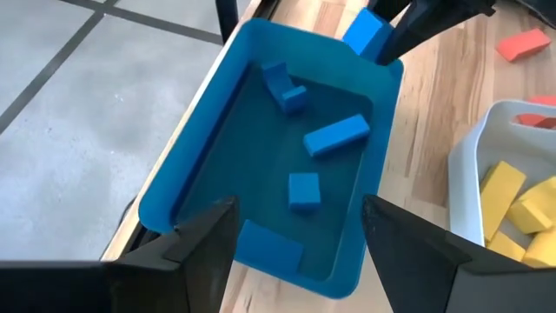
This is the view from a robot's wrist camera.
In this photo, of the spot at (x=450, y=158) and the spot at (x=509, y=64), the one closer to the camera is the spot at (x=450, y=158).
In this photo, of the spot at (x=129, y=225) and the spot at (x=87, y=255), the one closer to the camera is the spot at (x=129, y=225).
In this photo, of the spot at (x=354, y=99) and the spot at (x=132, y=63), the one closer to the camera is the spot at (x=354, y=99).
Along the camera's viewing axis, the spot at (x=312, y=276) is twenty-seven centimetres out.
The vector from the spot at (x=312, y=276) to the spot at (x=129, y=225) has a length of nineteen centimetres.
